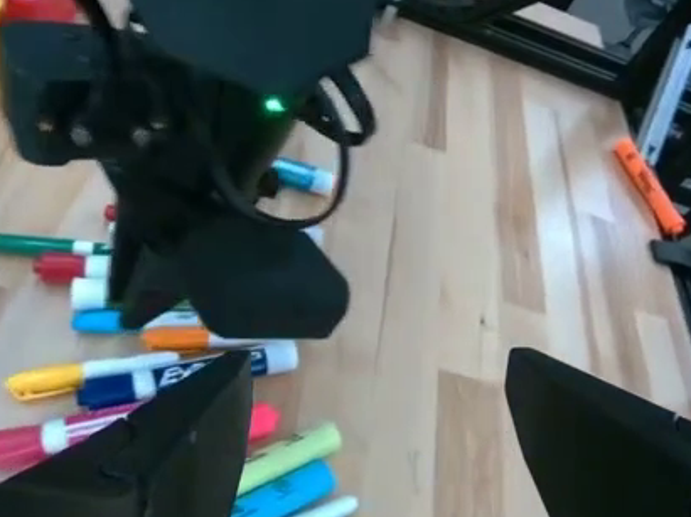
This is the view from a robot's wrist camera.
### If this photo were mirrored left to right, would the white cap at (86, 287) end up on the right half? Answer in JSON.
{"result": "yes"}

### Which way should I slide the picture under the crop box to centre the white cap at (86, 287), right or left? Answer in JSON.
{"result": "right"}

